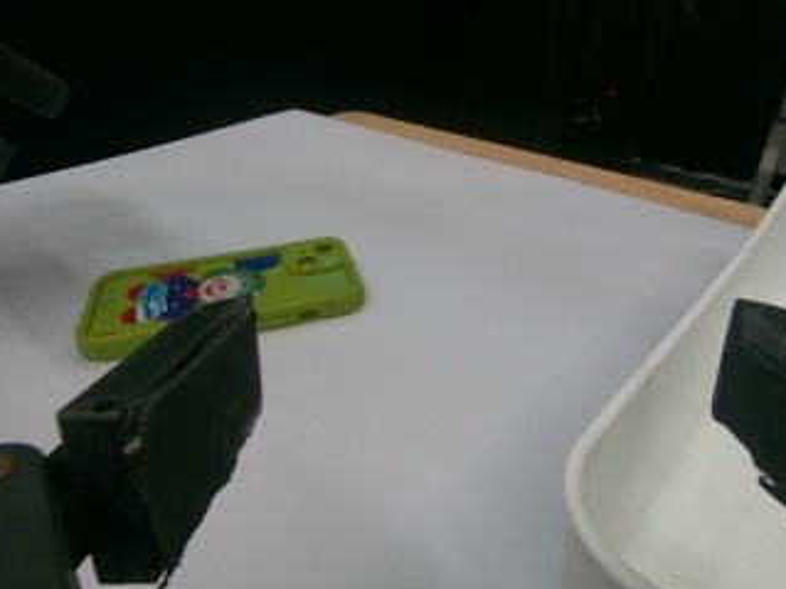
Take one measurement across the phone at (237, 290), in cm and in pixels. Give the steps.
Physical span ≈ 15.0 cm
Edge pixels: (80, 321), (356, 268)
Apparent span = sqrt((356 - 80)^2 + (321 - 268)^2) = 281 px
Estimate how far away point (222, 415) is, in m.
0.080
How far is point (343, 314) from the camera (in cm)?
30.6
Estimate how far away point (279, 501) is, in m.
0.205
